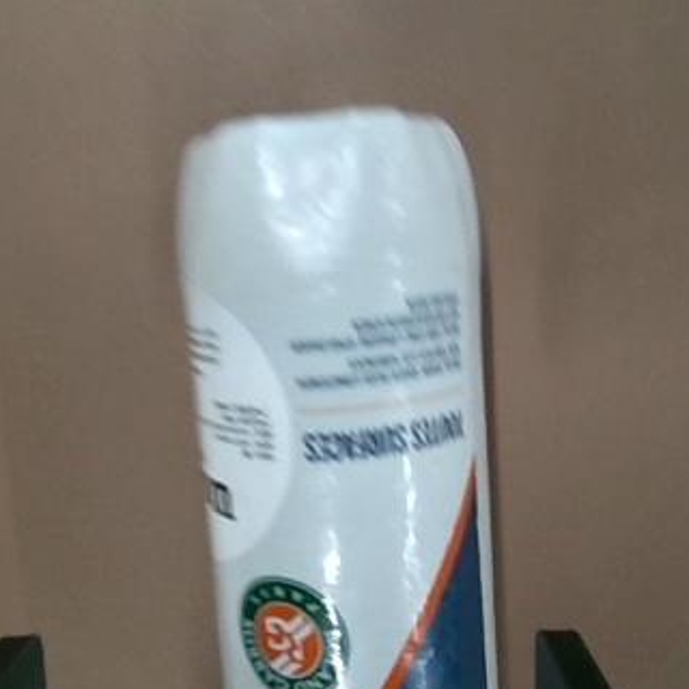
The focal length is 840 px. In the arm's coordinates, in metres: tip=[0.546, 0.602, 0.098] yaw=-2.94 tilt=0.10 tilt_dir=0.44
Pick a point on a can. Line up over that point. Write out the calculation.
Can: at (328, 227)
Where the gripper would land: (310, 582)
Offset right in the picture ≈ 0.005 m
Offset up in the picture ≈ 0.082 m
Picture right, in the arm's axes = (cos(yaw), sin(yaw)) = (cos(-2.94), sin(-2.94)) = (-0.980, -0.200)
Picture up, in the arm's axes = (-sin(yaw), cos(yaw)) = (0.200, -0.980)
Move = offset right · picture right + offset up · picture up = 0.005 · (-0.980, -0.200) + 0.082 · (0.200, -0.980) = (0.012, -0.081) m
New position = tip + move = (0.546, 0.602) + (0.012, -0.081) = (0.558, 0.521) m
Length of the move = √(0.012² + (-0.081)²) = 0.082 m
Lined up to begin with (within 0.02 m)? 0.082 ≥ 0.02, so no
